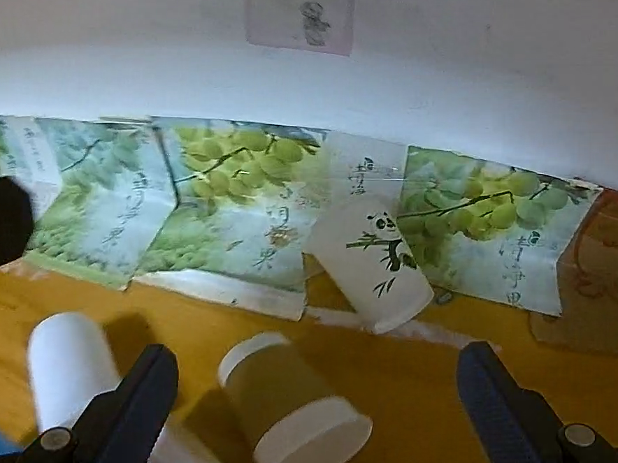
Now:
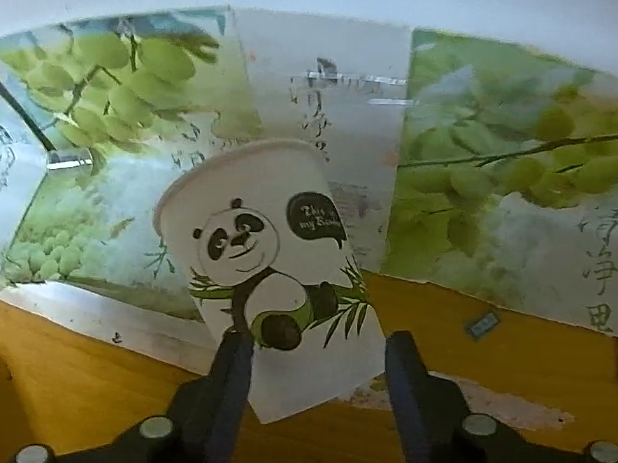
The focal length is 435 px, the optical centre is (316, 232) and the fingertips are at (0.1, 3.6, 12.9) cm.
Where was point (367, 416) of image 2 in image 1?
[383, 339]
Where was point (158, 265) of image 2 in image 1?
[260, 265]
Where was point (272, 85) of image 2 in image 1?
[341, 169]
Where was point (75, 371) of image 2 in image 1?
[204, 320]
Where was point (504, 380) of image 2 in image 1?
[459, 326]
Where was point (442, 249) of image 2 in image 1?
[421, 263]
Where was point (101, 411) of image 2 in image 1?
[223, 340]
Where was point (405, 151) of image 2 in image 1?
[402, 207]
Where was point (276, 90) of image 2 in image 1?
[342, 172]
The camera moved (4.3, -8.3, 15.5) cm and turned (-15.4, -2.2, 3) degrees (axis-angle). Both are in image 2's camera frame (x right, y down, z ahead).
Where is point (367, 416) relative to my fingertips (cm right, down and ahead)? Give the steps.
In image 1: (383, 339)
Lens distortion: large, but it has little effect on this depth
Corrected for the turn = (383, 339) rotated by (15.4, 2.2, -3) degrees = (401, 216)
Shift in y = 216 − 416 = -200 px
Pixels from centre = 216 − 232 = -16 px
Depth = (focal length × move down − pixels from centre × move ahead) / shift = (435 × (-8.3) − (-16) × 15.5) / (-200) = (-3610.5 − (-248)) / (-200) = -3362.5 / (-200) = 16.8 cm
Right of the camera ≈ 2.1 cm
Down from the camera ≈ 7.6 cm
From the fingertips = (right, down, depth) − fingertips = (2.1, 7.6, 16.8) − (0.1, 3.6, 12.9) = (2.0, 4.0, 3.9) cm
Between the fingers? no
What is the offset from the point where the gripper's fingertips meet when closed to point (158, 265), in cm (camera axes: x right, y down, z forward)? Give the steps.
In image 1: (260, 265)
Lens distortion: too large to triangulate
Depth by eye ≈ 19.9 cm
Right of the camera ≈ -7.6 cm
Down from the camera ≈ 1.6 cm
From the fingertips = (right, down, depth) − fingertips = (-7.6, 1.6, 19.9) − (0.1, 3.6, 12.9) = (-7.7, -2.0, 7.0) cm
Between the fingers? no
